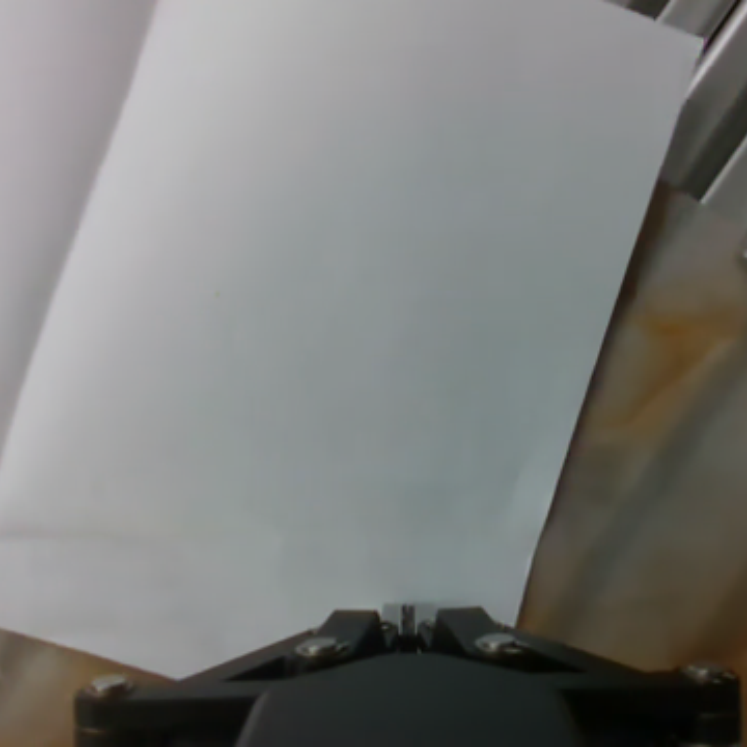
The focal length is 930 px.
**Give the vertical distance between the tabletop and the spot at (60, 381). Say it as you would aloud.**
zero centimetres

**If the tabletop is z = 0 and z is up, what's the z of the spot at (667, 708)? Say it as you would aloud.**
fifteen centimetres

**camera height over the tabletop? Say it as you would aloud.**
twenty-six centimetres

